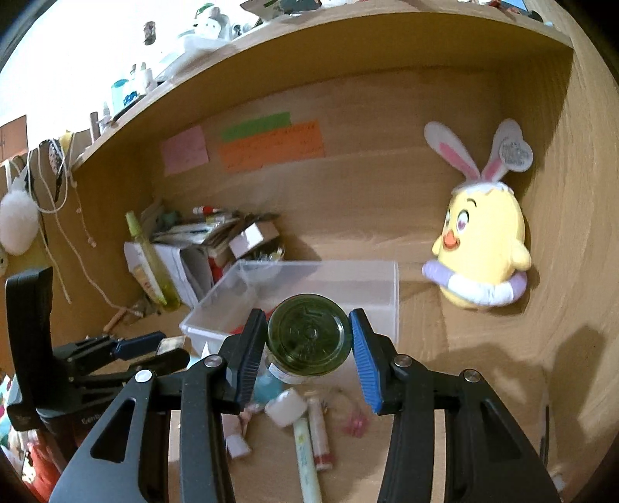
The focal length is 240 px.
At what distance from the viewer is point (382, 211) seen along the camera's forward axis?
15.60 inches

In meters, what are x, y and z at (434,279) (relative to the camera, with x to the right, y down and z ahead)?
(0.170, 0.028, 0.281)

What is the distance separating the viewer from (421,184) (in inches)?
13.78

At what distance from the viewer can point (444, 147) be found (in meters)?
0.285

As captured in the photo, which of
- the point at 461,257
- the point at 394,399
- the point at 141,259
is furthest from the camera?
the point at 141,259

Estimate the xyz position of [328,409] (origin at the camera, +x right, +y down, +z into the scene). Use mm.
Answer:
(25, 165, 222)

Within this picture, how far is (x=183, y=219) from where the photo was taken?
522mm

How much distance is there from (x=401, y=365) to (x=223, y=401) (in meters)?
0.062

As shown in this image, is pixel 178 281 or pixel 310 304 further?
pixel 178 281

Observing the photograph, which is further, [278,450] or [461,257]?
[461,257]

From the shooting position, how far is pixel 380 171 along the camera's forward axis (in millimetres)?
363

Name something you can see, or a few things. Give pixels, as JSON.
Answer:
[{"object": "green glass bottle", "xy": [307, 338]}]

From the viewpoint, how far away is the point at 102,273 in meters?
0.394

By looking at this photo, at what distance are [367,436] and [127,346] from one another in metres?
0.247

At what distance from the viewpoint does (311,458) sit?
0.536 ft

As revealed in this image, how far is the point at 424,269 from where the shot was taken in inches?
12.46

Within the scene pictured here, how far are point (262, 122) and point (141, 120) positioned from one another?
0.213 m

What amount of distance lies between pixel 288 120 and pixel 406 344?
0.391 meters
